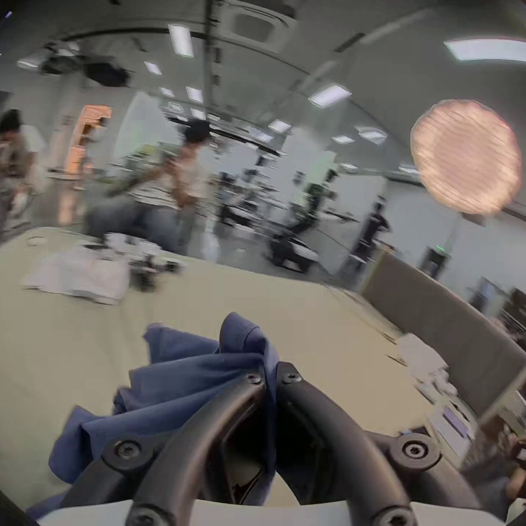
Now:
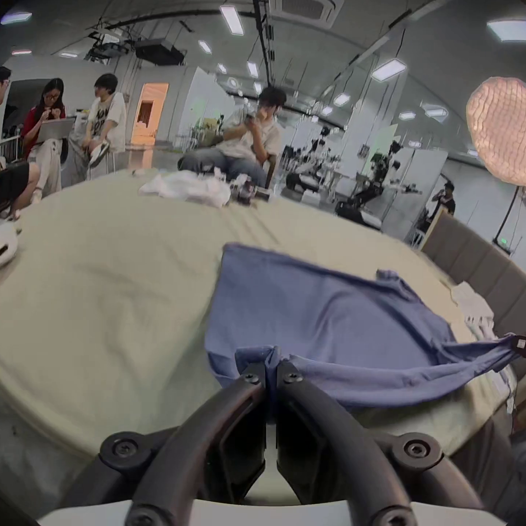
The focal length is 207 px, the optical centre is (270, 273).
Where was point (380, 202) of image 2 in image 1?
[315, 231]
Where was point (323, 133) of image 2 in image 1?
[257, 163]
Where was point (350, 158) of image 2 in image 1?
[285, 186]
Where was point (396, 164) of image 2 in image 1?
[332, 194]
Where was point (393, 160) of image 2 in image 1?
[329, 190]
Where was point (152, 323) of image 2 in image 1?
out of view
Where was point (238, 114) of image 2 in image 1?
[158, 151]
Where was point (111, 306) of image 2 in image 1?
out of view
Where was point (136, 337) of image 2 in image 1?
out of view
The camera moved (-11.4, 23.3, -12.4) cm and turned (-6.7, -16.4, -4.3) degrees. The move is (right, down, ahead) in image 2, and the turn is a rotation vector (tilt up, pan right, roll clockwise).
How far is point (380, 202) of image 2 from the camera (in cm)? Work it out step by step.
Same point in image 1: (315, 231)
Lens distortion: too large to triangulate
Estimated depth ≈ 366.2 cm
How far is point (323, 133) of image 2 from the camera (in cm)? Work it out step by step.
Same point in image 1: (257, 163)
Lens distortion: too large to triangulate
Estimated depth ≈ 351.9 cm
